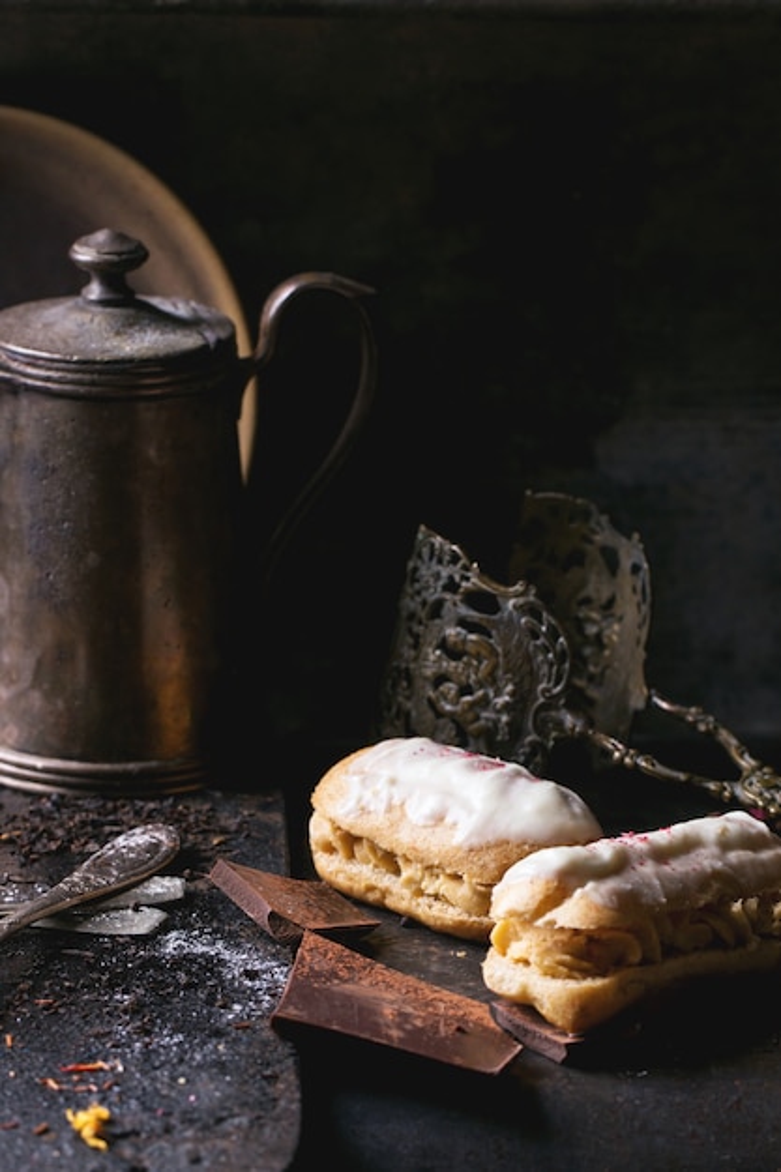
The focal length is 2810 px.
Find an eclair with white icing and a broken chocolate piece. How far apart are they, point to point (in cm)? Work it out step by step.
Eclair with white icing: pixel (433, 828), depth ≈ 91.9 cm
Broken chocolate piece: pixel (390, 1008), depth ≈ 85.8 cm
Gap in the image plane ≈ 5.2 cm
Depth gap = 91.9 - 85.8 = 6.1 cm
Straight-line distance = sqrt(gap in the image plane^2 + depth gap^2) = sqrt(5.2^2 + 6.1^2) = 8.0 cm
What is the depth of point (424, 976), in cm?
90.5
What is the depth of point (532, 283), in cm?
107.4
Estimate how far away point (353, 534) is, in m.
1.104
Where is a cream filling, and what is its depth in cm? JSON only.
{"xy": [411, 873], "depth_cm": 92.8}
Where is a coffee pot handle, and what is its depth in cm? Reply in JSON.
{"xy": [356, 403], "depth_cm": 101.7}
